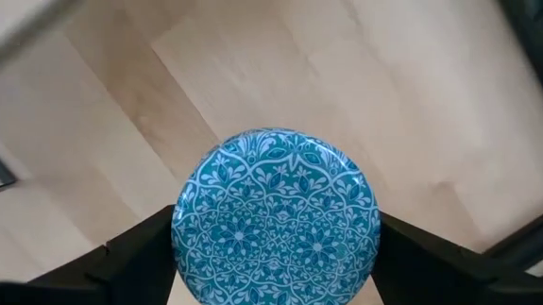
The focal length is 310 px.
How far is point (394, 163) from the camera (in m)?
0.26
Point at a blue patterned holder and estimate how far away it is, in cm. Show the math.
Pixel: (277, 223)
Opposite edges: (179, 198), (372, 266)
Span in pixels = sqrt((372 - 179)**2 + (266 - 198)**2) = 205 px
True span ~ 5.9 cm
Depth = focal length * true span / span in pixels = 310 * 5.9 / 205 = 8.9 cm
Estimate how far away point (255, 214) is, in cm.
8.5
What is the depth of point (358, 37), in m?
0.24
